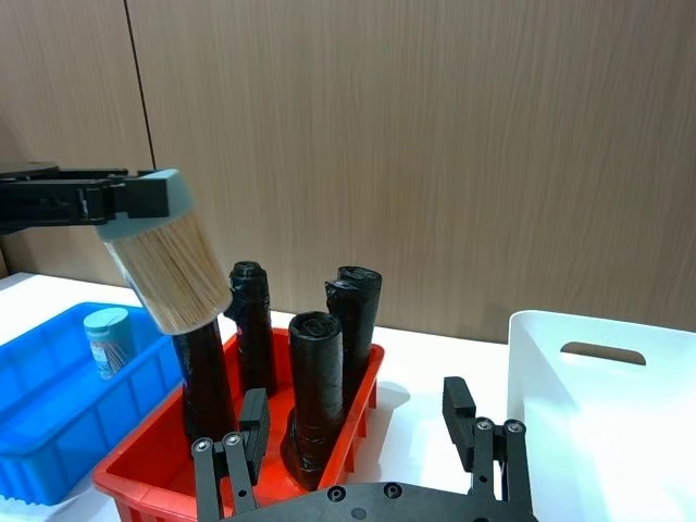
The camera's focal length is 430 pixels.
> Is pixel (632, 259) nearer to the point the photo was taken from than pixel (186, 458)? Answer in JSON.
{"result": false}
> How far does pixel (436, 189) lie from the point of view of this shot (mm)? A rough figure will do. Answer in JSON.
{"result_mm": 560}
> Tell me the distance from the viewpoint to pixel (54, 320). In mm, please. A rough figure will do. Answer in JSON.
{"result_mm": 535}
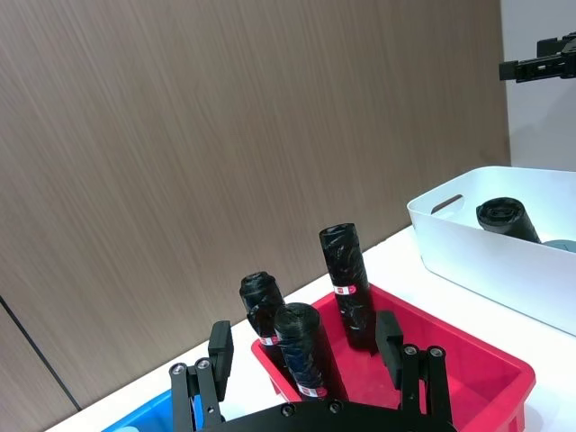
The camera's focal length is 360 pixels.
> Is pixel (360, 133) nearer to the point the photo was taken from than pixel (267, 47)? Answer in JSON.
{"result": false}
> How far does pixel (364, 383) lie from the point of view of this shot (mm)? A rough figure will do. Answer in JSON.
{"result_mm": 416}
> Tell me the distance from the viewpoint to pixel (514, 245). In mm, please. A rough figure will do. Answer in JSON.
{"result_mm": 398}
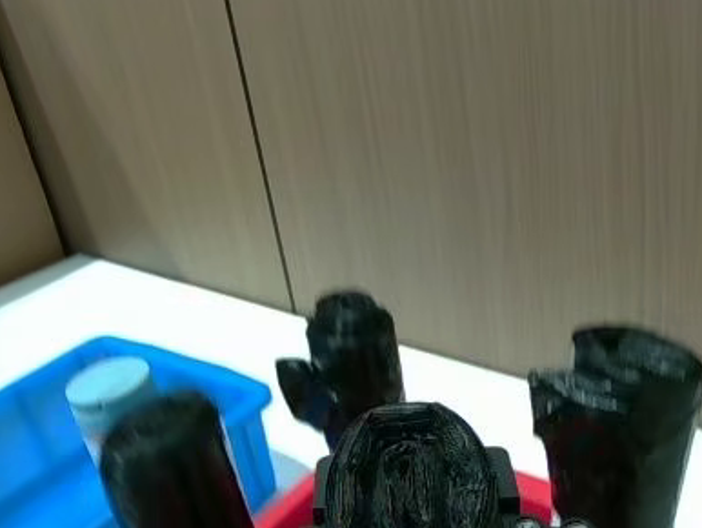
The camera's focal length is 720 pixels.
> Is pixel (211, 341) nearer to the point the photo was taken from than pixel (464, 64)? Answer in JSON.
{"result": false}
> How far does pixel (686, 516) lie from the point of view of this shot (mm)? A rough figure will do. Answer in JSON.
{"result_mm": 382}
> Tell me the distance from the viewpoint to pixel (681, 223). In mm, please. A rough figure will do. Answer in JSON.
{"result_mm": 394}
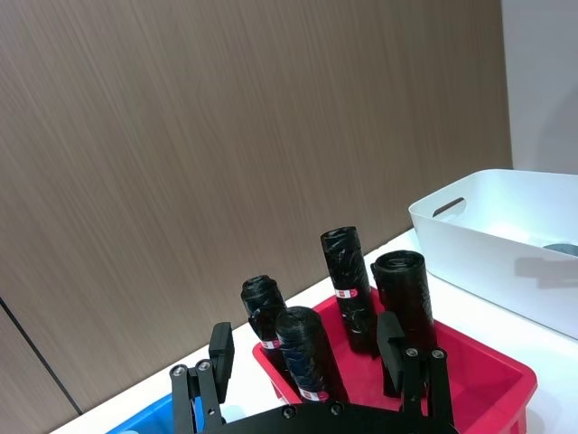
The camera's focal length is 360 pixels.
> Is pixel (185, 45) nearer to the point the photo was taken from than pixel (480, 187)? Answer in JSON.
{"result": true}
> How far does pixel (494, 166) lie from the point of view of this shot (mm)? A rough figure will do. Answer in JSON.
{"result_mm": 832}
> Tell me the distance from the viewpoint to pixel (274, 265). In mm, please. A rough figure will do. Answer in JSON.
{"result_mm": 619}
